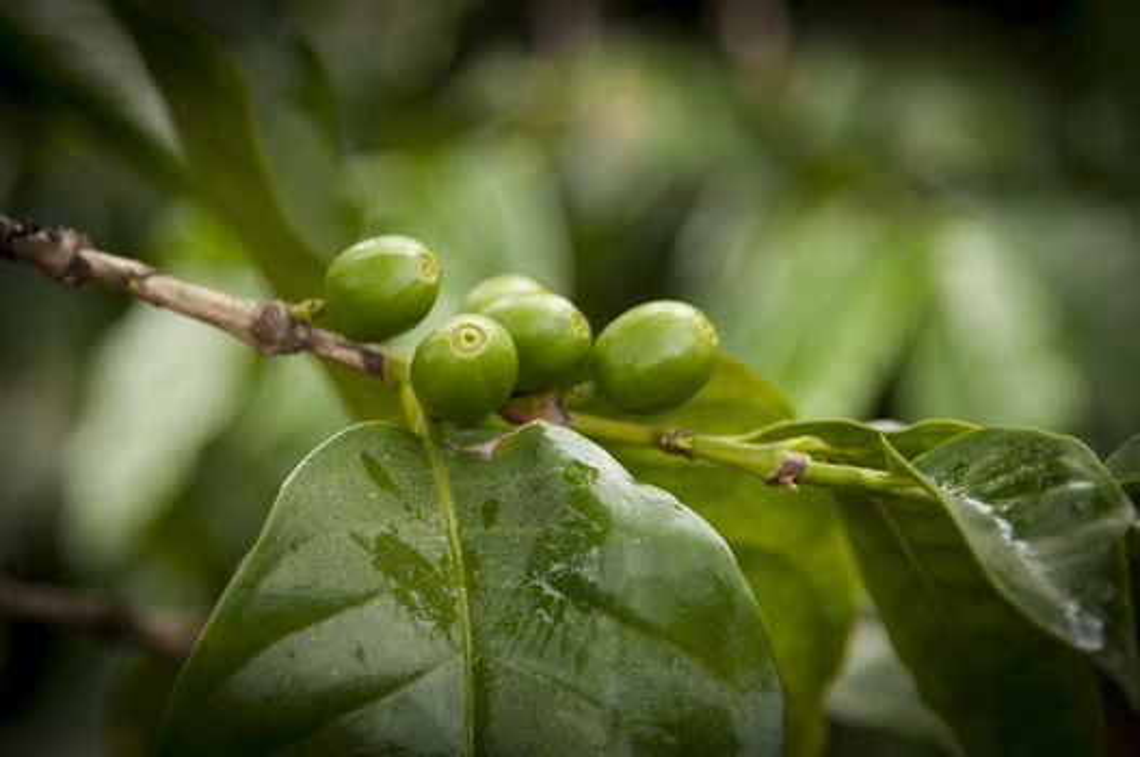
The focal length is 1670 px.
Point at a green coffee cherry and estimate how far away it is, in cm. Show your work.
Location: (654, 357)
Edges: (598, 386), (712, 327)
Size in the image = sqrt((712 - 598)^2 + (386 - 327)^2) = 128 px
Actual size ≈ 1.5 cm
Depth = focal length * actual size / size in the image = 1670 * 1.5 / 128 = 19.6 cm
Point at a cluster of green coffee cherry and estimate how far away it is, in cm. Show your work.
Location: (515, 336)
Edges: (325, 297), (710, 375)
Size in the image = sqrt((710 - 325)^2 + (375 - 297)^2) = 393 px
Actual size ≈ 4.5 cm
Depth = focal length * actual size / size in the image = 1670 * 4.5 / 393 = 19.1 cm
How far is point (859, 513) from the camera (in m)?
0.197
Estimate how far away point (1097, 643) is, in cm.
15.4
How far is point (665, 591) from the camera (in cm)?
16.9
